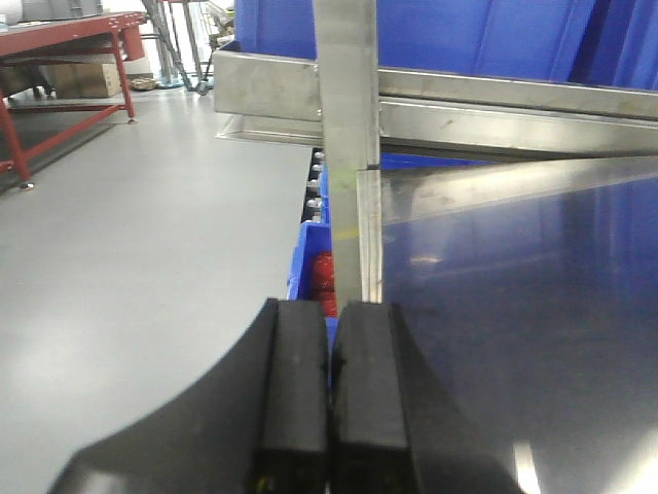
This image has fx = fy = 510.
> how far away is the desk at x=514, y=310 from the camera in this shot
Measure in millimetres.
Seen from the camera, the desk at x=514, y=310 lies at a depth of 333 mm.
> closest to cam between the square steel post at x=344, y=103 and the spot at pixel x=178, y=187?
Of the square steel post at x=344, y=103 and the spot at pixel x=178, y=187, the camera is closer to the square steel post at x=344, y=103.
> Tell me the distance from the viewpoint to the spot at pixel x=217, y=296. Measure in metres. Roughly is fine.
The range from the camera to the spot at pixel x=217, y=296 is 1.52 m.
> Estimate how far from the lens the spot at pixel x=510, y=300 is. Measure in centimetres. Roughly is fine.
The distance between the lens and the spot at pixel x=510, y=300 is 34 cm.
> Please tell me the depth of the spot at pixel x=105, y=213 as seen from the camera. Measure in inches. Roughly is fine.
The estimated depth of the spot at pixel x=105, y=213 from the camera is 86 in.
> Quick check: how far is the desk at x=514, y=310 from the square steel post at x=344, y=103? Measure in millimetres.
A straight line from the desk at x=514, y=310 to the square steel post at x=344, y=103 would be 302 mm long.
